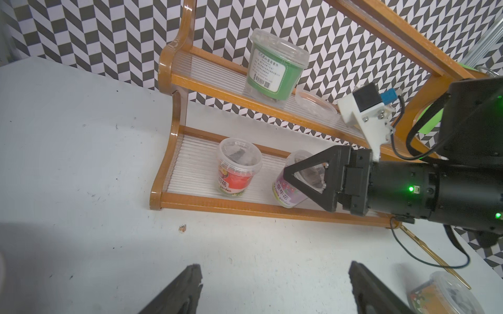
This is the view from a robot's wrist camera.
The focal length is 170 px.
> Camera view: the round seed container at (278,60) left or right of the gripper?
Right
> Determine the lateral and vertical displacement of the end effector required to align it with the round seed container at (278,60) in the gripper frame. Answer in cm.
Right by 1.4cm and up by 10.1cm
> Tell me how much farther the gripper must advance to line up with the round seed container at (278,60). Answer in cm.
17.4cm
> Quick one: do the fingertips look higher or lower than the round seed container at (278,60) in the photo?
Lower
